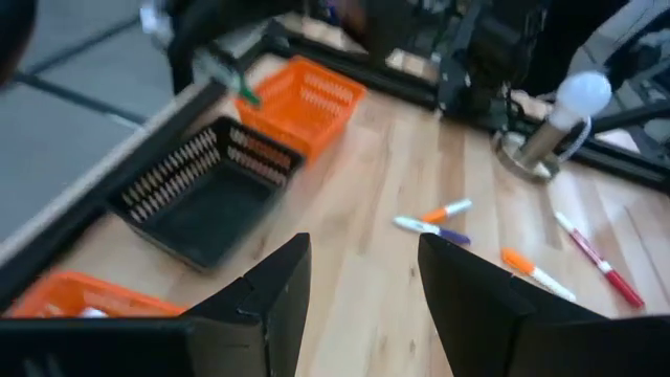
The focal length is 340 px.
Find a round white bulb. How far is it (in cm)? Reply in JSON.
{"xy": [584, 89], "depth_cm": 42.5}
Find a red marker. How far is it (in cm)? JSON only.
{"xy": [615, 279], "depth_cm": 39.8}
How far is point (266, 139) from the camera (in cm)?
35.9
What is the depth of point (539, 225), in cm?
44.2
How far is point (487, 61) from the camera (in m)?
0.496
